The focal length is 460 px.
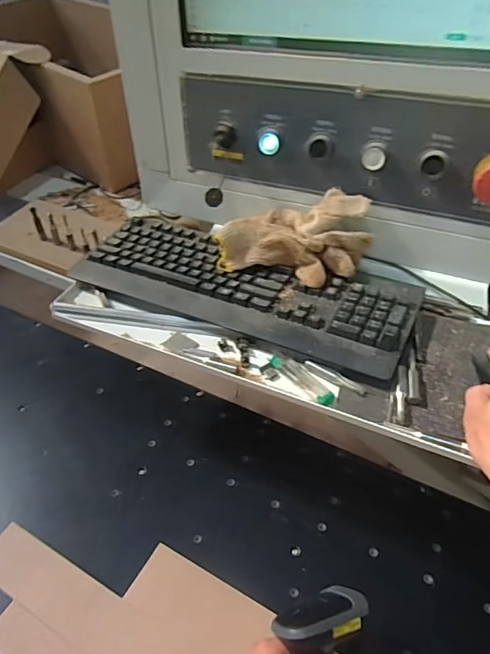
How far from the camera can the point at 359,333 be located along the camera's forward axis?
0.536 meters

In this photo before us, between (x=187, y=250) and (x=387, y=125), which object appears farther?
(x=187, y=250)

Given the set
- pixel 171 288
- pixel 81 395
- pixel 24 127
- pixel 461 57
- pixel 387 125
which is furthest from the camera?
pixel 24 127

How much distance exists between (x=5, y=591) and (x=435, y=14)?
0.789 m

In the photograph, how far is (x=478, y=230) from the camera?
0.578 m

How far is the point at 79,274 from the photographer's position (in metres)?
0.650

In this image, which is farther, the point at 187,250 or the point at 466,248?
the point at 187,250

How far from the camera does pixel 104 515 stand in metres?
0.625

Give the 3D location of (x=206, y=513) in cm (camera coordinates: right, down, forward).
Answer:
(-5.5, 26.4, 62.9)

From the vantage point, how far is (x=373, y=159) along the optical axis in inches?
22.34

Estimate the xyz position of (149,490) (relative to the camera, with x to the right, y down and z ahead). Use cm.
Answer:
(-14.1, 24.2, 65.2)

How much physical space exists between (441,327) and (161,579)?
464 mm

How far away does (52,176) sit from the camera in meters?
1.019

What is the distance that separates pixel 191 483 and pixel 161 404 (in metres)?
0.153

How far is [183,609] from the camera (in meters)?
0.520

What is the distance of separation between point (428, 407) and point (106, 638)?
451mm

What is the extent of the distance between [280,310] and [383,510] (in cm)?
31.7

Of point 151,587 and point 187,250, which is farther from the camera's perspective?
point 187,250

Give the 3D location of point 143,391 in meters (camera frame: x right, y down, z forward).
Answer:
(-0.176, 0.114, 0.784)

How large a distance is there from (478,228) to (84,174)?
0.793 metres

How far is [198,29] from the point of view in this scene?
1.897 ft

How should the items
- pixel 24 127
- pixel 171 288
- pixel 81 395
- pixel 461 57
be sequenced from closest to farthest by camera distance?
pixel 461 57 < pixel 171 288 < pixel 81 395 < pixel 24 127

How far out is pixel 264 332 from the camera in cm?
55.3
